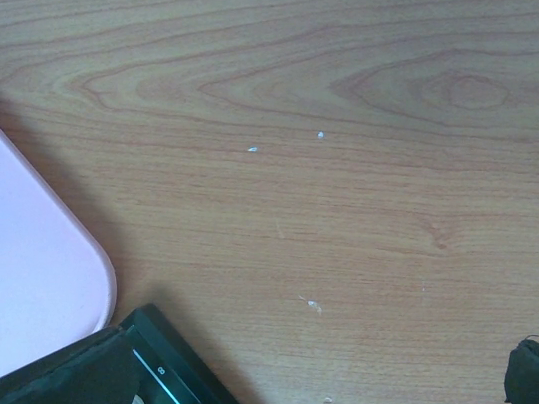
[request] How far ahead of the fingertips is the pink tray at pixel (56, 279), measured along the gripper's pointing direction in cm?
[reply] About 9.7 centimetres
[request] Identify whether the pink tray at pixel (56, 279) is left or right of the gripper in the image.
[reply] Left
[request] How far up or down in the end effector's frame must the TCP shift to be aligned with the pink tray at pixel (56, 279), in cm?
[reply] Down: 4.7 centimetres
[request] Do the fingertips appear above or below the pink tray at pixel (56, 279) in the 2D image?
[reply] Below
